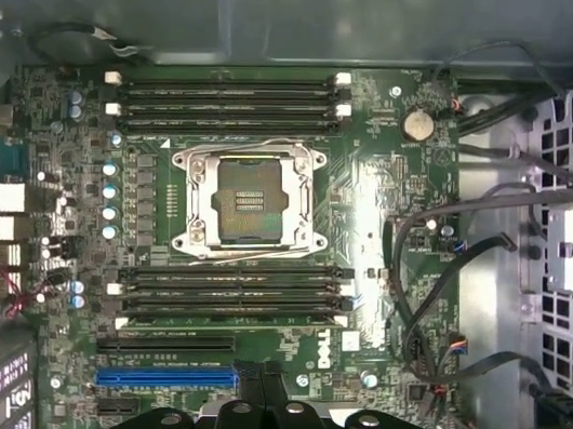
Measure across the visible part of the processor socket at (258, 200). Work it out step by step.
Actual size: about 8.4 cm
Endpoints: (187, 202), (313, 200)
Apparent size = sqrt((313 - 187)^2 + (202 - 200)^2) = 126 px
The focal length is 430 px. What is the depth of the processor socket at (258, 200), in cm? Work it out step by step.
Depth = focal length * actual size / apparent size = 430 * 8.4 / 126 = 28.7 cm
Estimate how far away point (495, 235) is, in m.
0.30
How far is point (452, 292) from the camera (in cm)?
29.2
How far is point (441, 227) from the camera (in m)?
0.29
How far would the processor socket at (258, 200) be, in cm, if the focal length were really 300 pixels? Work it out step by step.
Depth = focal length * actual size / apparent size = 300 * 8.4 / 126 = 20.0 cm
